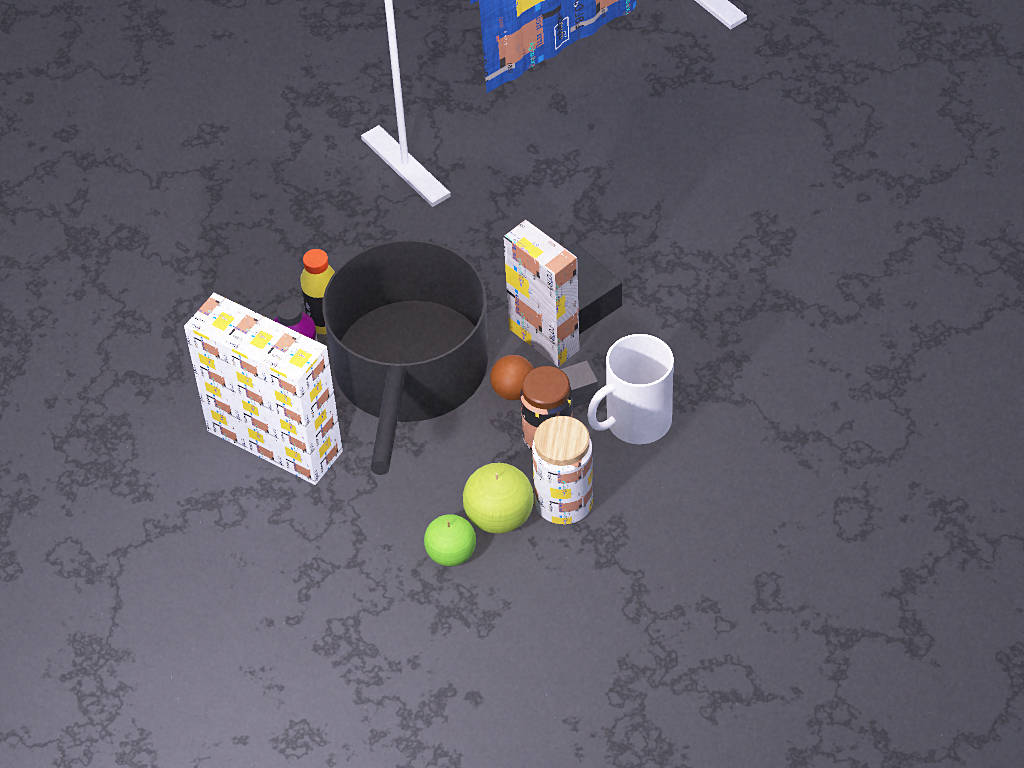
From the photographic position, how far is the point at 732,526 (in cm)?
290.7

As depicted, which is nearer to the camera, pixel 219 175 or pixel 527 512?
pixel 527 512

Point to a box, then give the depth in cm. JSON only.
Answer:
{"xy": [542, 292], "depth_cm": 297.5}

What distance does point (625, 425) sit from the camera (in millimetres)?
2963

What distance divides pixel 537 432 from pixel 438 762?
39.6 cm

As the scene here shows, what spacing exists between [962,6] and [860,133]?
289 mm

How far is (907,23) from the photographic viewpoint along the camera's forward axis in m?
3.415

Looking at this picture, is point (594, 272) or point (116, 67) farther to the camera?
point (116, 67)

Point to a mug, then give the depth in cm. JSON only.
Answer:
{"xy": [636, 390], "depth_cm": 290.2}

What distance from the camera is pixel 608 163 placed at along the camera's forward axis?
128.87 inches

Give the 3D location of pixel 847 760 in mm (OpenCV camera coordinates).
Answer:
(370, 415, 2710)

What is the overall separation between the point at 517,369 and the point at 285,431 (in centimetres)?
29.7

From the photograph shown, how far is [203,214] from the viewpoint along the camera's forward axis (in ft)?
10.643

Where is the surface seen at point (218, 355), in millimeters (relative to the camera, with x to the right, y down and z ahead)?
(-342, -33, 2866)

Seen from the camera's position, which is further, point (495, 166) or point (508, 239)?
point (495, 166)

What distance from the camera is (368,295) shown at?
122.12 inches

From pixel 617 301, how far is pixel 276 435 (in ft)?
1.573

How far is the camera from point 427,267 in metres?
3.081

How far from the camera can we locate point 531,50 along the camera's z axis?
327.1 centimetres
